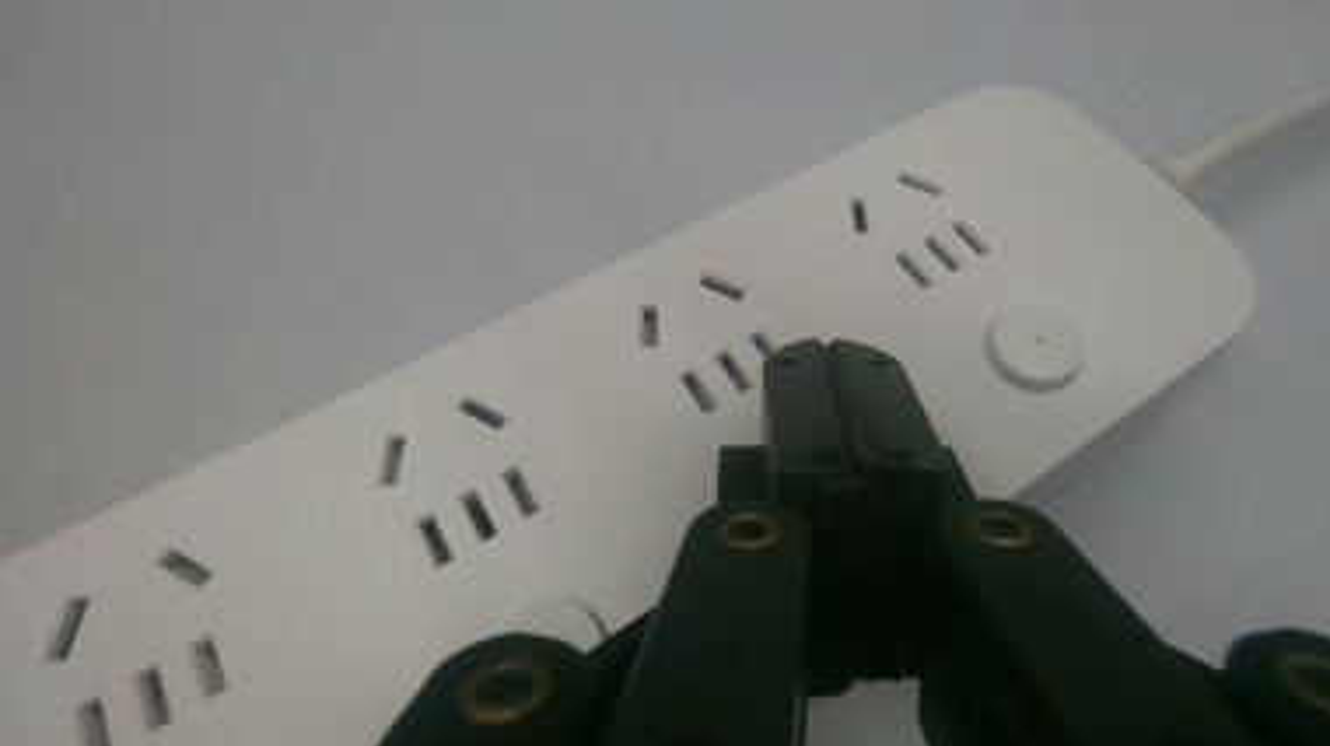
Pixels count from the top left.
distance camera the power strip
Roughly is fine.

10 centimeters.

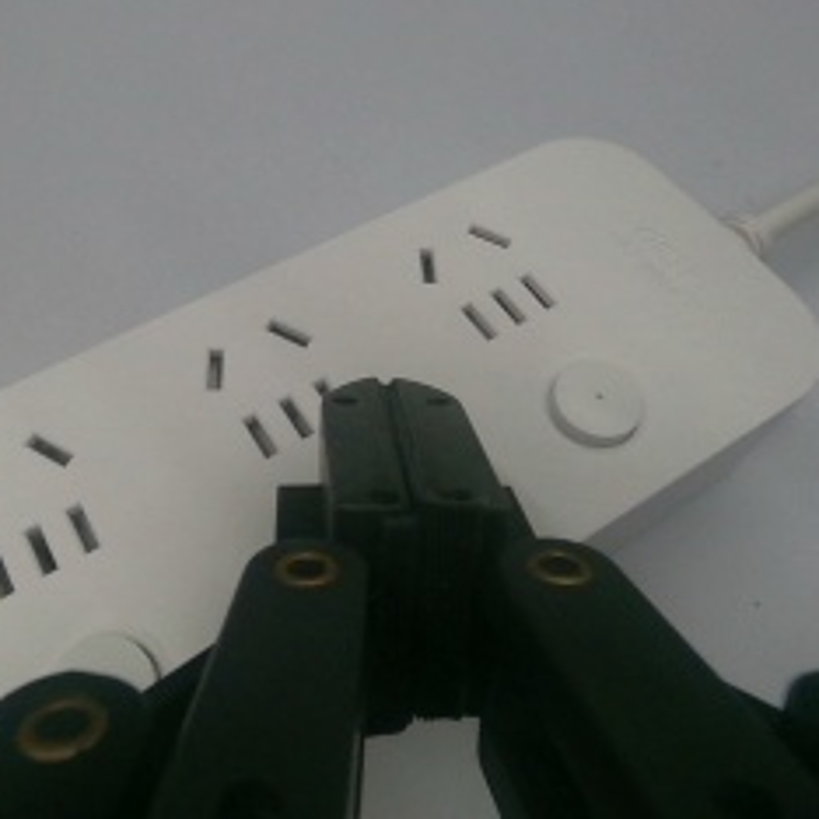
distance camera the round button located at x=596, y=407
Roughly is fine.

12 centimeters.

